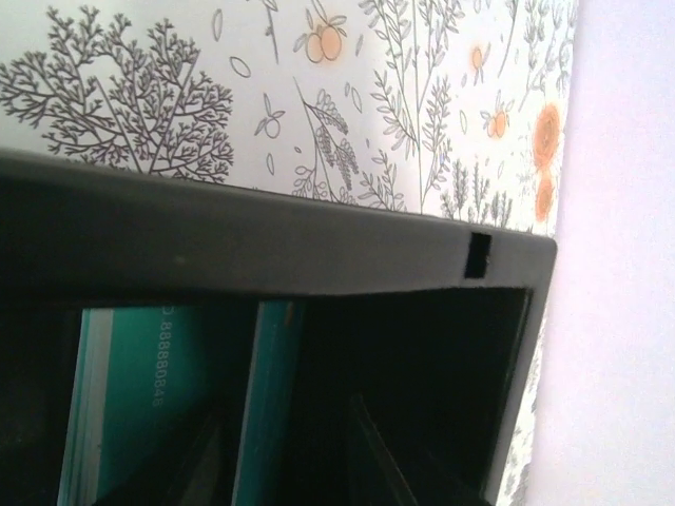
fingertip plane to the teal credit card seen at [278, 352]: 2.5 centimetres.
